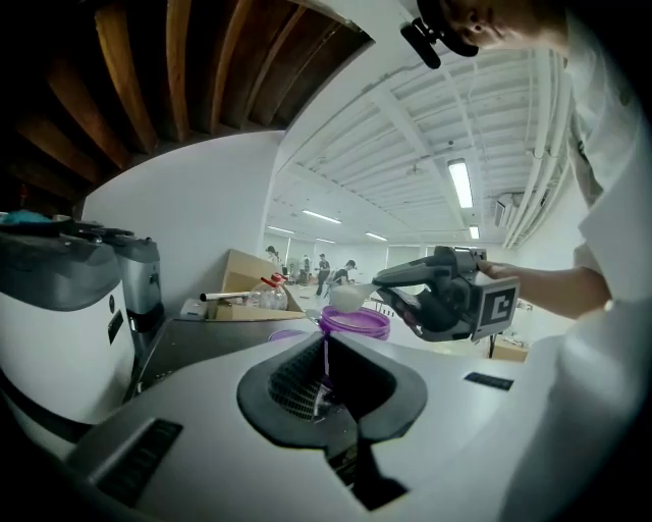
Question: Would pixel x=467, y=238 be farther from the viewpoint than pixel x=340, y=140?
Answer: yes

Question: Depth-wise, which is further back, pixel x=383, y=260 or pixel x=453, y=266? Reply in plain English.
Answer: Depth comparison of pixel x=383, y=260 and pixel x=453, y=266: the farther is pixel x=383, y=260.

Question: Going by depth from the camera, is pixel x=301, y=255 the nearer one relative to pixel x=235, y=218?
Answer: no

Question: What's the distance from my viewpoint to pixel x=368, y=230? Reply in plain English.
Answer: Pixel x=368, y=230 sits 4.74 m from the camera.

